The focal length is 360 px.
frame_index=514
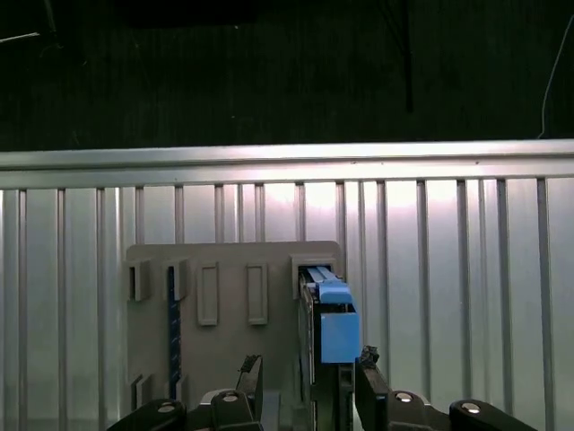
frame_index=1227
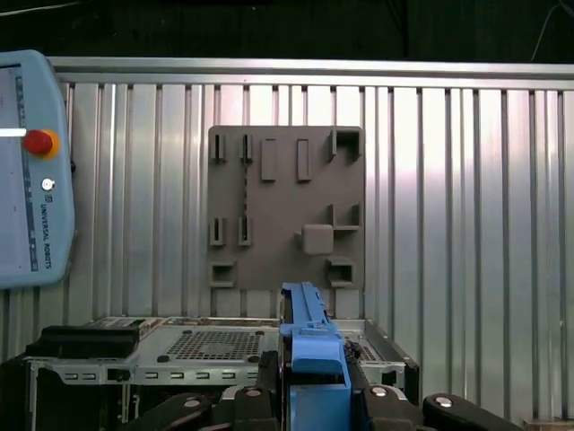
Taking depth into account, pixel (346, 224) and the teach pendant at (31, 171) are 40.0cm apart.
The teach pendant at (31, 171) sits 43.4cm from the camera.
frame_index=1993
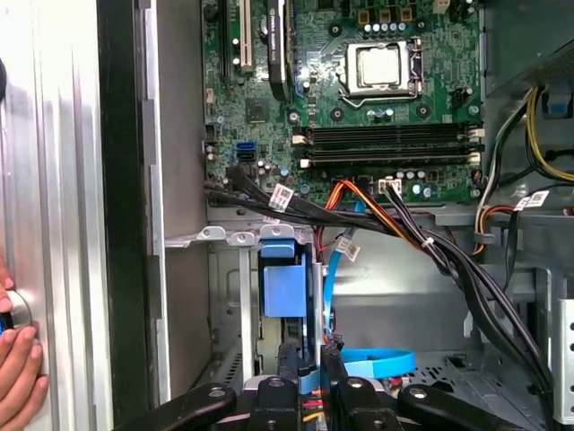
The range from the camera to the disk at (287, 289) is 18.2cm.
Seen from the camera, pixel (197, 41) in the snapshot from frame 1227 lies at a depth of 130.7cm.
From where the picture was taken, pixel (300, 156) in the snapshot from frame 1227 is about 46.5cm away.
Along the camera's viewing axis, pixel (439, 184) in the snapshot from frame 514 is 34.7cm out.
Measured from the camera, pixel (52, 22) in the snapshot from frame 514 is 115.7cm away.
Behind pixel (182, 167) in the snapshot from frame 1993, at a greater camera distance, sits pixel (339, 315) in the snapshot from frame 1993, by 7.1cm.
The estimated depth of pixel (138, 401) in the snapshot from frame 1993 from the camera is 17.1cm.
